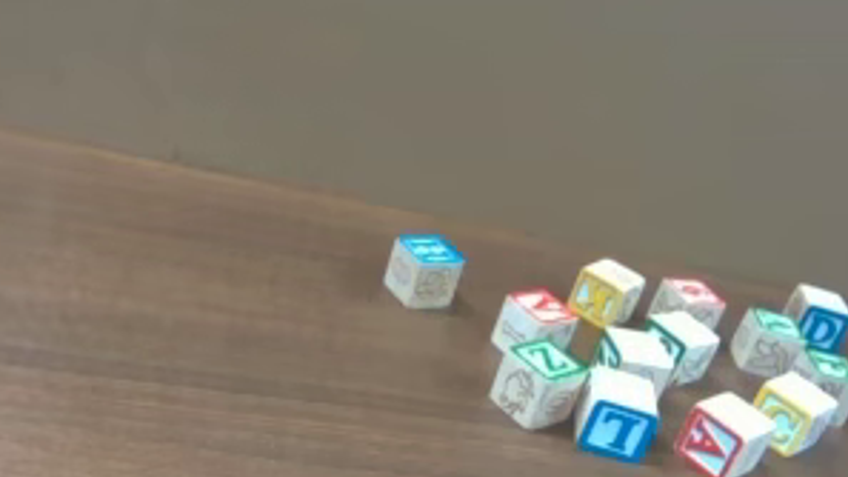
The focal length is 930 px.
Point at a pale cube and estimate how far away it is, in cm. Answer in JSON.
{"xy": [541, 381], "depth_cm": 42.8}
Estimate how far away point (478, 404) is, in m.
0.45
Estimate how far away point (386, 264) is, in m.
0.55
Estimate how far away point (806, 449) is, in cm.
48.5
